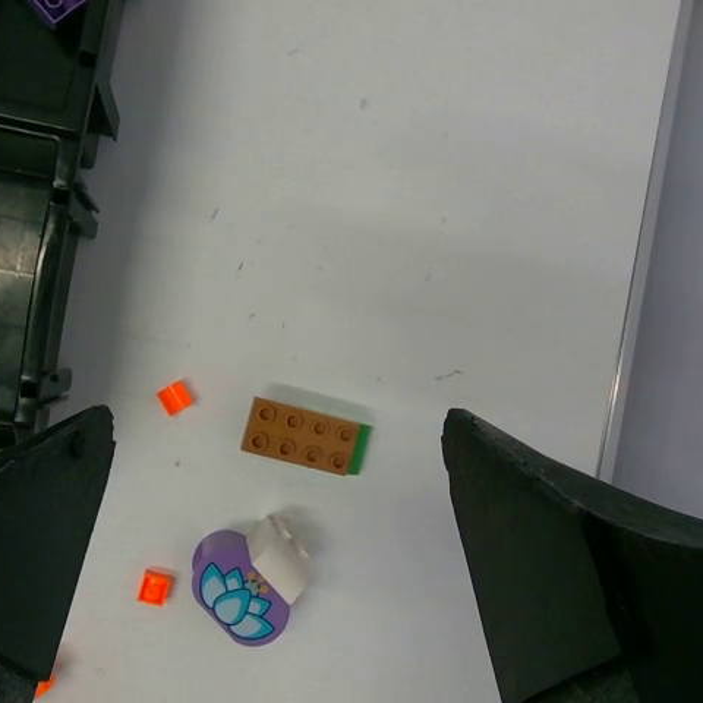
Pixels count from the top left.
- Do we move right or left to line up with the brown brick?
A. right
B. left
- A
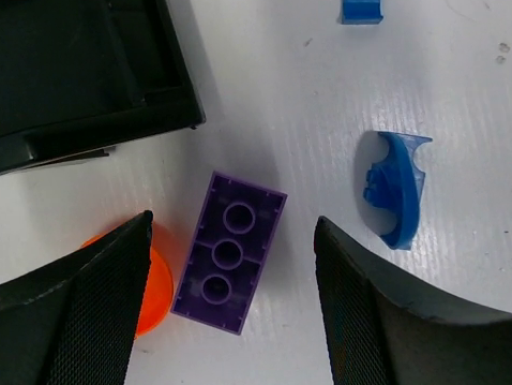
- Do we move right or left to line up with the black tray near x=164, y=99?
A. left
B. right
- A
